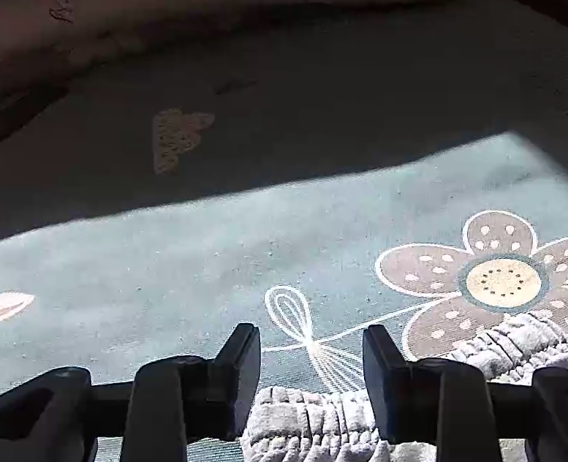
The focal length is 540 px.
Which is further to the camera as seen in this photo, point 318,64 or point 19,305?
point 318,64

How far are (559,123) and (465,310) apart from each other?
0.243 meters

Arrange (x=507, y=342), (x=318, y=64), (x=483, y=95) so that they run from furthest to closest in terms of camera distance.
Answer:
(x=318, y=64), (x=483, y=95), (x=507, y=342)

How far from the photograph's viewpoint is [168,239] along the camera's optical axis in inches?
16.28

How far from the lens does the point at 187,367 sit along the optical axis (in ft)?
0.325

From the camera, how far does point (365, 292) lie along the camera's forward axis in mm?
335

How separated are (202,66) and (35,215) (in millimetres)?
321

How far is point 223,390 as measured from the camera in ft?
0.317

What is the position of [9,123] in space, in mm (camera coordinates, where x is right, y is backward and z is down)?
(-382, -678, -146)

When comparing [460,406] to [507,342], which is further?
[507,342]

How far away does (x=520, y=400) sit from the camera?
85 millimetres

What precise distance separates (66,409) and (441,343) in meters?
0.249

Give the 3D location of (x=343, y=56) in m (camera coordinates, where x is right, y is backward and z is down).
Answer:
(0.071, -0.638, -0.212)

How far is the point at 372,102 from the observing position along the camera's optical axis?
0.531m

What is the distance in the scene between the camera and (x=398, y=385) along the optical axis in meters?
0.097

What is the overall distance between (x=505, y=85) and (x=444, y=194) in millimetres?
201

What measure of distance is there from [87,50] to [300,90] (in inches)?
14.97

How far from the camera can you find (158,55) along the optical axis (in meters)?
0.763

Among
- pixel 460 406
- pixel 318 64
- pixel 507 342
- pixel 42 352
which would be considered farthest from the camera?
pixel 318 64

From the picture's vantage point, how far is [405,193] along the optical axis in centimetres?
40.6

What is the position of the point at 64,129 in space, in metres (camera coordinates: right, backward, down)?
(-0.271, -0.626, -0.123)

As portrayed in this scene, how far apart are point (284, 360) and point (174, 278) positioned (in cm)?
11.3

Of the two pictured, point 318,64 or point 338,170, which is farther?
point 318,64
